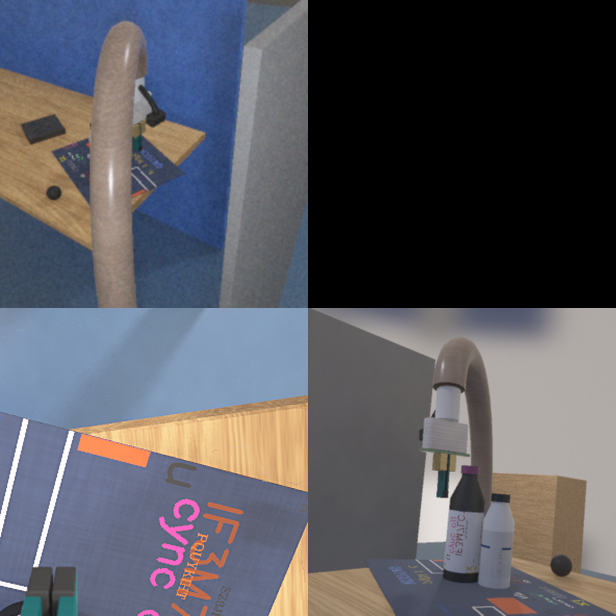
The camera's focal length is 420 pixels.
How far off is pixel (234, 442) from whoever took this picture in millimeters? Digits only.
257
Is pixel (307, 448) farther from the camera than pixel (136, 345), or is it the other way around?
pixel (136, 345)
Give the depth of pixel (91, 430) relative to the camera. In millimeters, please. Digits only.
252
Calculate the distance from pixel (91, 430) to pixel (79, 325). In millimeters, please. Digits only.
800
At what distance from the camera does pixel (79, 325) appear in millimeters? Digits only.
977
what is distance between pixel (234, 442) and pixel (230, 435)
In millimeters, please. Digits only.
5
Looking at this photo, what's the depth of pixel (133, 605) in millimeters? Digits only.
272
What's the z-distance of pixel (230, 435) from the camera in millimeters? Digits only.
255
